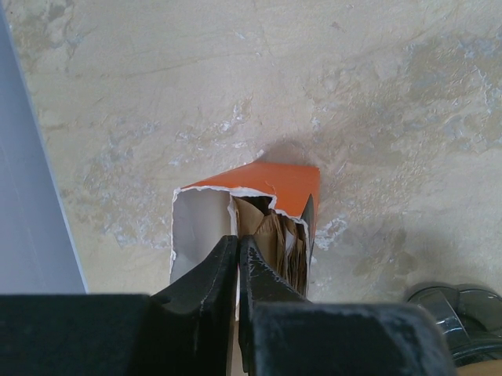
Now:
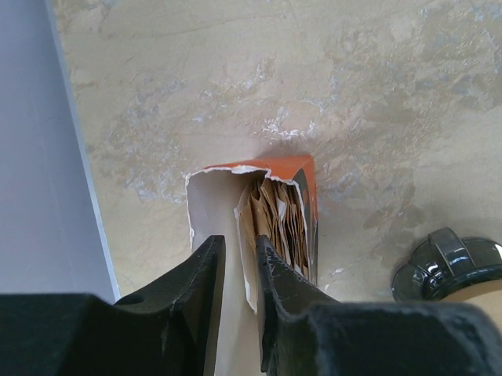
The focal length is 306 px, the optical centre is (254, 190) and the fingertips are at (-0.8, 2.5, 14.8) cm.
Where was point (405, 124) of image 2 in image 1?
[393, 168]
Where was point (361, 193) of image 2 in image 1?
[349, 240]
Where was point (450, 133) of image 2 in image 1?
[442, 177]
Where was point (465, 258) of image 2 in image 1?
[458, 328]
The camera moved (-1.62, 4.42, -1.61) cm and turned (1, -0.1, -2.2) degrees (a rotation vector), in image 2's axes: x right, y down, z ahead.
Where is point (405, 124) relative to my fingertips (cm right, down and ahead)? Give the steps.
Match in image 1: (393, 168)
Lens distortion: small
With the camera's turn undone = (393, 168) rotated by (-1, 0.1, 2.2) degrees = (394, 179)
Shift in y = 179 - 124 = 55 px
Pixels from centre = 179 - 190 = -11 px
Depth = (focal length × move down - pixels from centre × move ahead) / shift = (306 × 4.42 - (-11) × (-1.61)) / 55 = (1352.52 - 17.71) / 55 = 1334.81 / 55 = 24.3 cm
Right of the camera = (x - centre x) × depth / focal length = (405 - 254) × 24.3 / 306 = 12.0 cm
Down from the camera = (y - centre y) × depth / focal length = (124 - 190) × 24.3 / 306 = -5.2 cm
Offset = (right, down, depth) - fingertips = (12.0, -5.2, 24.3) - (-0.8, 2.5, 14.8) = (12.8, -7.7, 9.5) cm
Would the fingertips close on that exact spot? no
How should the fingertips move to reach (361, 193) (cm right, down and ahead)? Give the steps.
Match in image 1: (349, 240)
Lens distortion: small
With the camera's turn undone = (349, 240) rotated by (-1, 0.1, 2.2) degrees = (348, 249)
Shift in y = 249 - 193 = 56 px
Pixels from centre = 249 - 190 = 59 px
Depth = (focal length × move down - pixels from centre × move ahead) / shift = (306 × 4.42 - 59 × (-1.61)) / 56 = (1352.52 - (-94.99)) / 56 = 1447.51 / 56 = 25.8 cm
Right of the camera = (x - centre x) × depth / focal length = (361 - 254) × 25.8 / 306 = 9.0 cm
Down from the camera = (y - centre y) × depth / focal length = (193 - 190) × 25.8 / 306 = 0.3 cm
Offset = (right, down, depth) - fingertips = (9.0, 0.3, 25.8) - (-0.8, 2.5, 14.8) = (9.8, -2.2, 11.0) cm
Would the fingertips close on that exact spot? no
